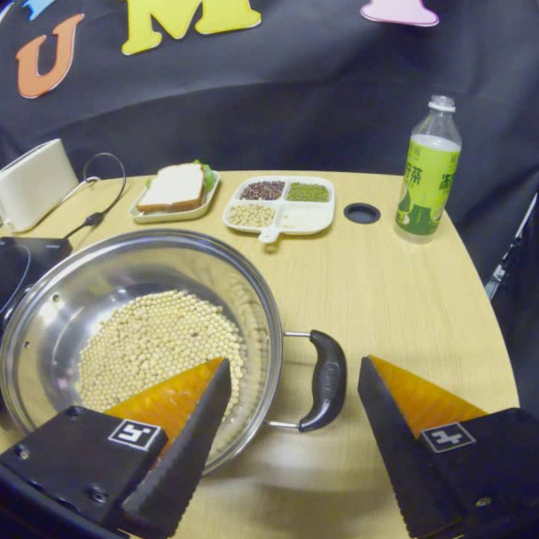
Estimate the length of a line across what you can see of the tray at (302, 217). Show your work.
Real span ≈ 17.0 cm
Edges: (224, 208), (334, 208)
Apparent span = 334 - 224 = 110 px
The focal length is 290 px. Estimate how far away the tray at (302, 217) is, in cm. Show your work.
Depth = focal length * real span / apparent span = 290 * 17.0 / 110 = 44.8 cm
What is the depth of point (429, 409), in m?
0.086
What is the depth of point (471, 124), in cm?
51.5
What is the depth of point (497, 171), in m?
0.578
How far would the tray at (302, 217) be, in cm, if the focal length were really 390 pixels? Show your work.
Depth = focal length * real span / apparent span = 390 * 17.0 / 110 = 60.3 cm
